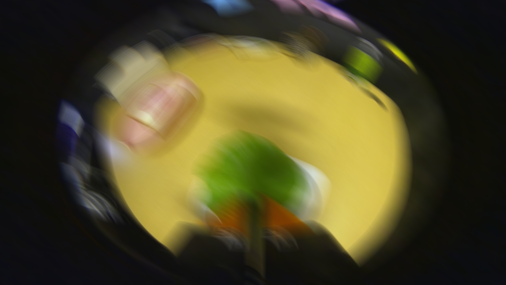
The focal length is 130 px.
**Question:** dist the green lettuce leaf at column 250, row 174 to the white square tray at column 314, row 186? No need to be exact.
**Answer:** approximately 9 cm

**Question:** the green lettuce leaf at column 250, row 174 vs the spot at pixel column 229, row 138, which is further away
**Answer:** the spot at pixel column 229, row 138

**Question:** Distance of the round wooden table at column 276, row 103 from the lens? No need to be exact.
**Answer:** approximately 23 cm

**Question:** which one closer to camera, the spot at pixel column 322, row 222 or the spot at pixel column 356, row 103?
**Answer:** the spot at pixel column 322, row 222

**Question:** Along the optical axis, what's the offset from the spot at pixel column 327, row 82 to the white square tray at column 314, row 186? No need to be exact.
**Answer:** approximately -11 cm

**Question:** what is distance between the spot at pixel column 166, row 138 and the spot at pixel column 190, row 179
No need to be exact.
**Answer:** approximately 11 cm

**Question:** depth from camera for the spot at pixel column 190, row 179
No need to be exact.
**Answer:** approximately 17 cm

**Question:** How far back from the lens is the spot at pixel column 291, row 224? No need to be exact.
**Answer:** approximately 8 cm

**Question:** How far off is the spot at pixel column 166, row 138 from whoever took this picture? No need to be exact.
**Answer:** approximately 20 cm

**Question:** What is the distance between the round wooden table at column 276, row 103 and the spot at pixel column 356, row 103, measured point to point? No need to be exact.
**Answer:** approximately 21 cm

